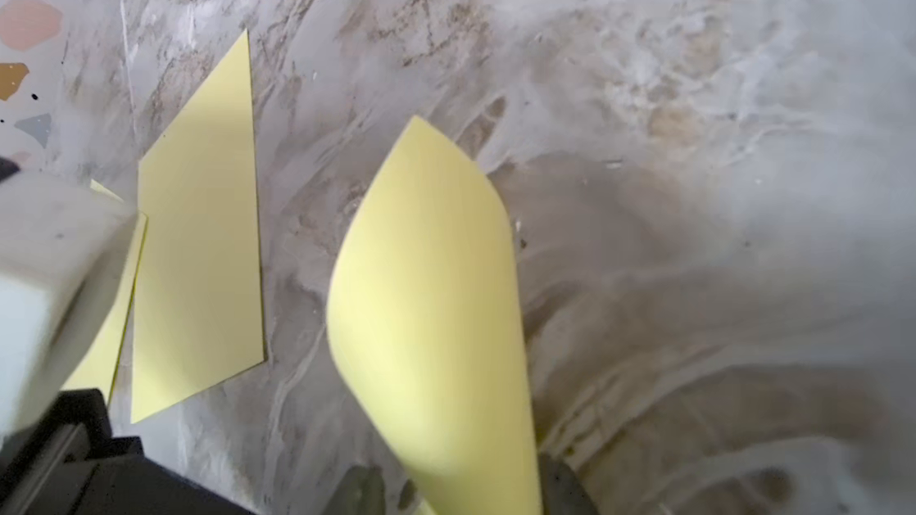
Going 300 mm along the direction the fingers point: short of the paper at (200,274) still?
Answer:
Nope.
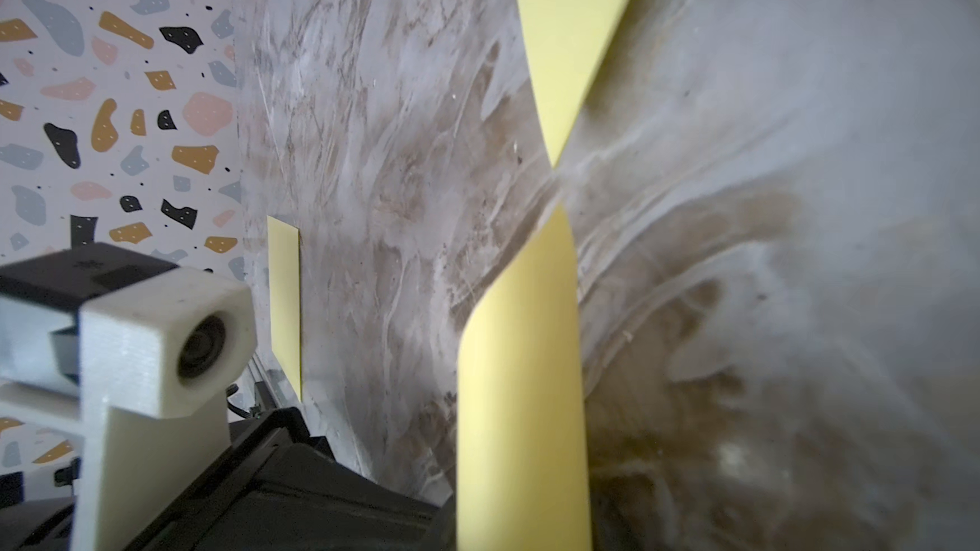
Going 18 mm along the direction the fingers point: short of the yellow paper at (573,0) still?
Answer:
Yep.
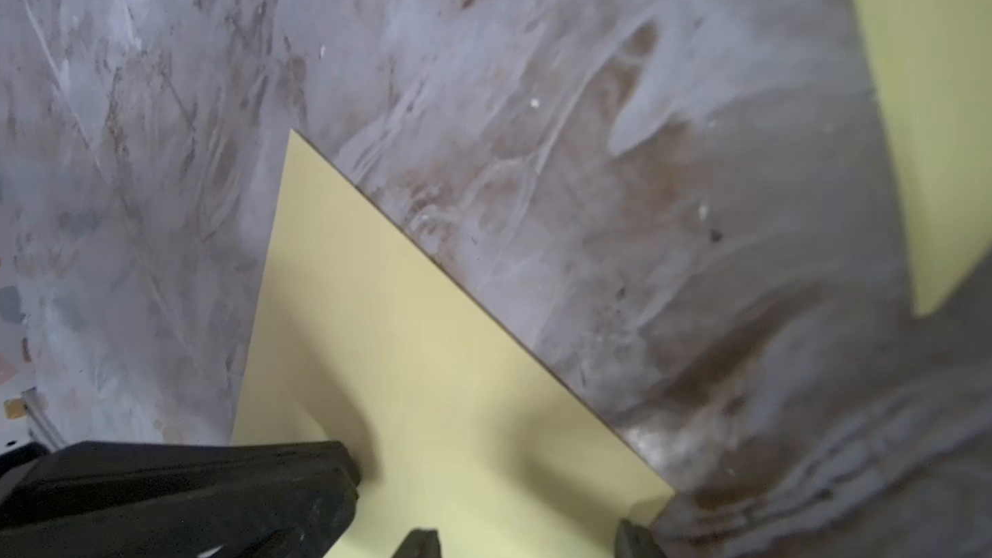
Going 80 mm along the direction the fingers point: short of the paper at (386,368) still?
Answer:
Nope.
